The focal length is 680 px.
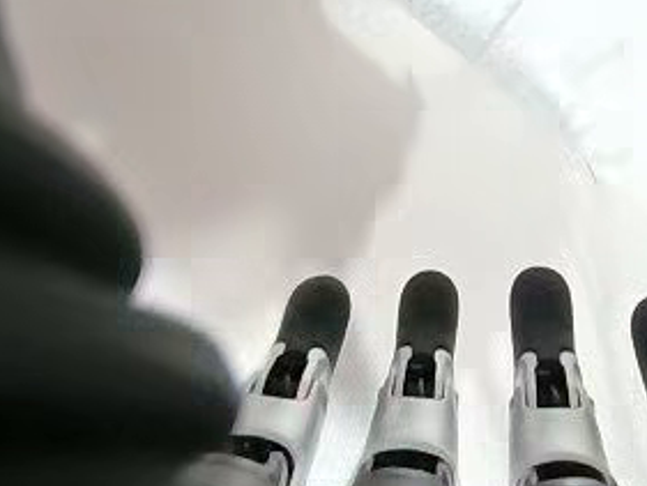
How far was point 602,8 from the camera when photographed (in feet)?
1.732

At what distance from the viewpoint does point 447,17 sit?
54.8cm

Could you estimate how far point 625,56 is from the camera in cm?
54.3

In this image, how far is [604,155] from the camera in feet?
1.922
